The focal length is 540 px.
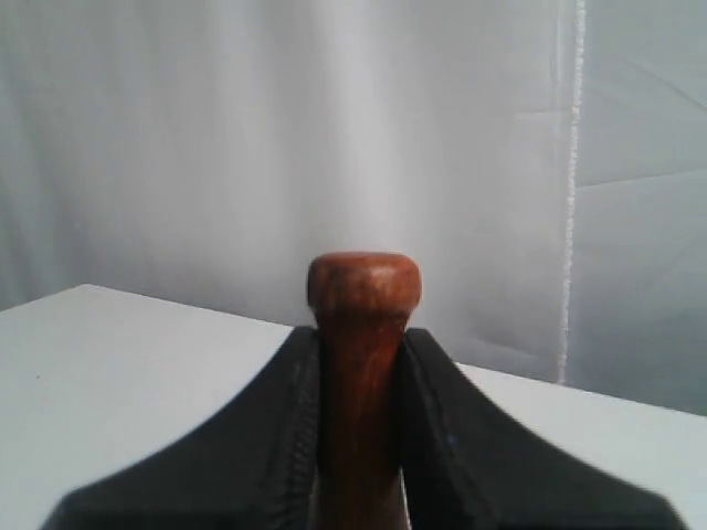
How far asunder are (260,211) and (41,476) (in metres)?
0.371

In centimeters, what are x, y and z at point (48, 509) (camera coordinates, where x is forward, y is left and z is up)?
(37.0, 20.5, -18.0)

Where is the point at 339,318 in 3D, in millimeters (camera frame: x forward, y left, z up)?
(107, 3, -15)

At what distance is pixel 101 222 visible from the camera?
0.880 meters

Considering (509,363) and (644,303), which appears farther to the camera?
(509,363)

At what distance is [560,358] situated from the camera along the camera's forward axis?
0.532m

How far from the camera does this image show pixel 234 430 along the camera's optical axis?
0.075 m

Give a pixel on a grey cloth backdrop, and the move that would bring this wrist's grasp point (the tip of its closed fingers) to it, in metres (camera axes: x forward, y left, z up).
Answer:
(333,133), offset (0.477, 0.023, 0.154)

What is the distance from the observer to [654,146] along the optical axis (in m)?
0.441

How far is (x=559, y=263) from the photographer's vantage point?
0.508 metres

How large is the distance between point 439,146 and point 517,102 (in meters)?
0.085

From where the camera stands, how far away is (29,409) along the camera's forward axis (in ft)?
1.690

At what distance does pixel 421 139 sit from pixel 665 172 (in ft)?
0.709

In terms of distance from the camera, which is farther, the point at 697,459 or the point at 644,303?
the point at 644,303

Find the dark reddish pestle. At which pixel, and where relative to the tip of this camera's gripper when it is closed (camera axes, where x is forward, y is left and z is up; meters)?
(363, 364), offset (-0.019, -0.001, 0.011)

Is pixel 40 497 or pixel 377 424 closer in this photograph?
pixel 377 424

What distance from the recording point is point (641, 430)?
36.7 centimetres

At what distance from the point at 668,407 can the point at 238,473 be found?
0.525 m

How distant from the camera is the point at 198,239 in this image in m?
0.767
